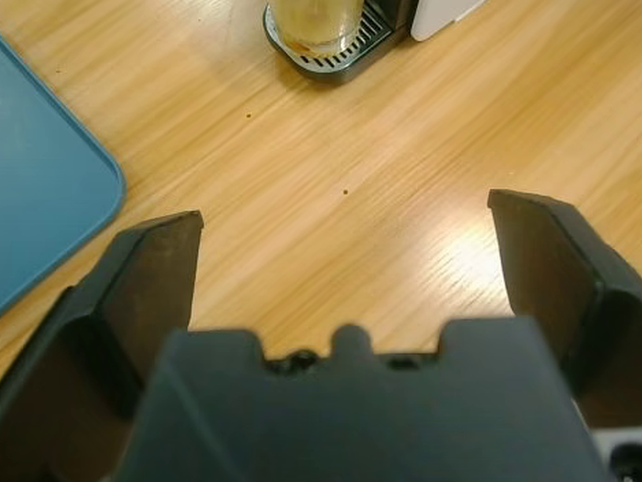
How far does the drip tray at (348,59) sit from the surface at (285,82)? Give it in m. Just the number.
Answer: 0.055
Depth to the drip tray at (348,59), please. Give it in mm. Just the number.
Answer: 306
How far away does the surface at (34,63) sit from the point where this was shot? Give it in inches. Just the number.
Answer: 13.1
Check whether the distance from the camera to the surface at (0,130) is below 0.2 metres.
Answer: No.
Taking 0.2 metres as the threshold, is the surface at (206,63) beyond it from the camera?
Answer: Yes.
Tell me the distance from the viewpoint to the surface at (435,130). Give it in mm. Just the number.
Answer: 317
